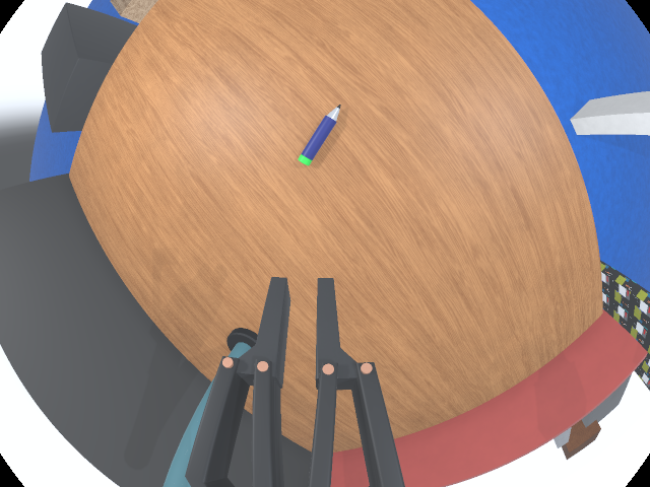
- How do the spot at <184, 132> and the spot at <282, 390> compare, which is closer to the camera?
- The spot at <184, 132>.
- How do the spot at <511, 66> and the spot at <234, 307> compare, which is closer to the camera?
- The spot at <511, 66>.
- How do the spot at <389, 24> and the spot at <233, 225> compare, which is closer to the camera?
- The spot at <389, 24>.
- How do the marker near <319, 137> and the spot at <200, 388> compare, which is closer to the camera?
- The marker near <319, 137>.
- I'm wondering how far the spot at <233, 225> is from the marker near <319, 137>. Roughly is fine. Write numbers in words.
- Two hundred seven millimetres.
